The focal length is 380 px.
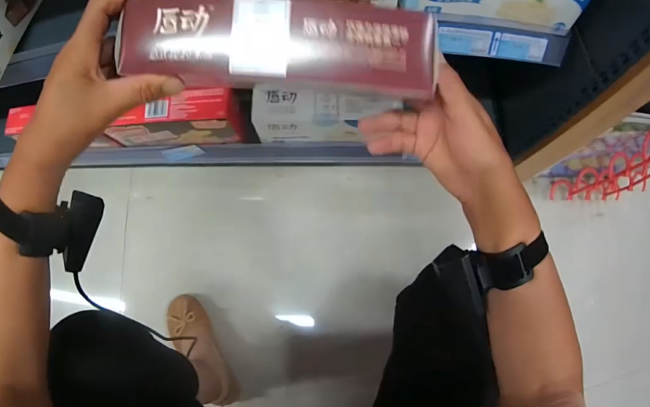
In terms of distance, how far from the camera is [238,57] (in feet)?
0.786

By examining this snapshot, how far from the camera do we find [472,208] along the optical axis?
0.322 m

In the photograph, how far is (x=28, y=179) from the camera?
8.33 inches

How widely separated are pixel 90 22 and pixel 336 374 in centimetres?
76.0

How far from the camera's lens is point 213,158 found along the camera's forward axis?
67.2 cm

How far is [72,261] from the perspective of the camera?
11.00 inches

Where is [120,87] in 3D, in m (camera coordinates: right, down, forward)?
(-0.143, -0.083, 0.233)

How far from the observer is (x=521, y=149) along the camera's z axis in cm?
65.6

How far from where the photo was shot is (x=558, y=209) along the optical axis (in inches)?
33.10

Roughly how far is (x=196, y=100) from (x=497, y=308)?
0.486 metres

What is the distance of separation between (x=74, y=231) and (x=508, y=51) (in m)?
0.517

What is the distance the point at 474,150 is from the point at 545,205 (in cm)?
69.5

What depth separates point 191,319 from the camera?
27.56 inches

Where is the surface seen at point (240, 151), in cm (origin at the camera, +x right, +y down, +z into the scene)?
(-15.0, -9.3, 66.7)

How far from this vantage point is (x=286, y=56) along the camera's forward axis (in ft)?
0.793

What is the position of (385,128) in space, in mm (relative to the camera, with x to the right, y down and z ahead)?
(57, -67, 342)
